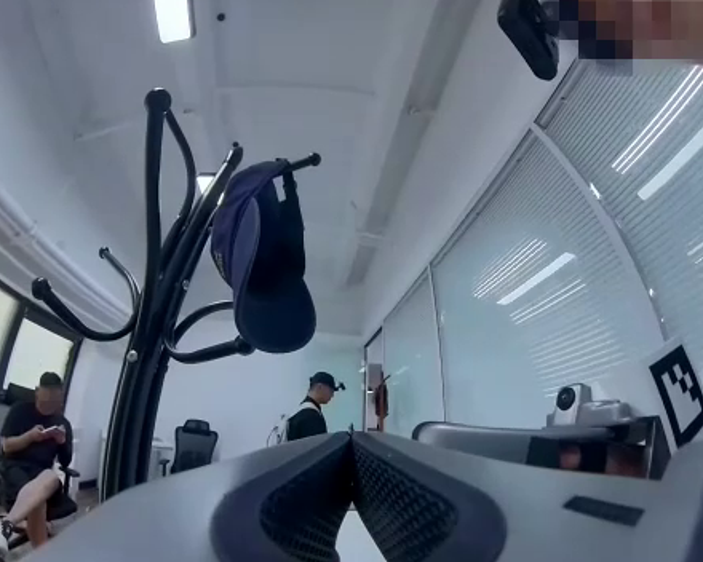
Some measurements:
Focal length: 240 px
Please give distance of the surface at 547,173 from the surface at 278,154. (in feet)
About 7.1 feet.

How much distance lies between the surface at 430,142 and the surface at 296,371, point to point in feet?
About 10.5 feet.

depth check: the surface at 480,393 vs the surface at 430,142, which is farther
The surface at 430,142.

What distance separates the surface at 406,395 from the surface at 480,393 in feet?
About 3.0 feet.

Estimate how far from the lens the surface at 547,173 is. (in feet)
About 2.8 feet.

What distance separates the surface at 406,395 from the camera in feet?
About 6.2 feet.

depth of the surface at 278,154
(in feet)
About 7.2 feet.

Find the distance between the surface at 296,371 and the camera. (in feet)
About 10.7 feet.

